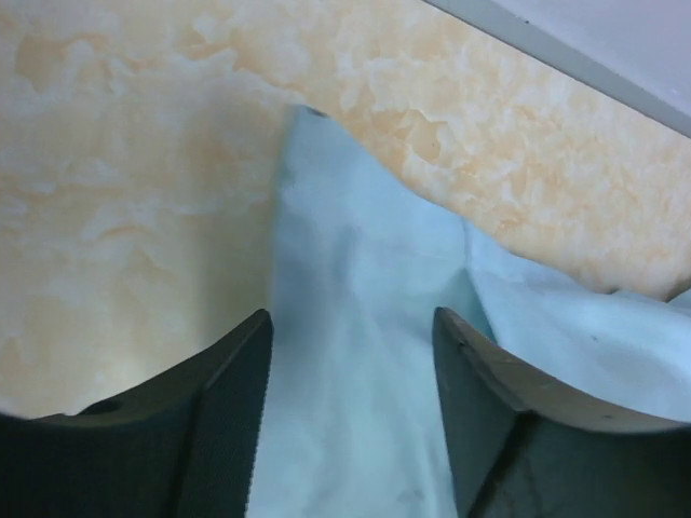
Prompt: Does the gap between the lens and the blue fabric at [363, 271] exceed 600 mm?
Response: no

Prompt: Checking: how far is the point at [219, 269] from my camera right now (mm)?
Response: The point at [219, 269] sits about 226 mm away.

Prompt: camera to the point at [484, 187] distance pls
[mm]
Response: I'd say 325 mm.

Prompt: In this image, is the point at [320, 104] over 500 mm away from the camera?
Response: no

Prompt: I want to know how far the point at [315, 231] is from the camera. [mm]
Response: It's roughly 247 mm from the lens.

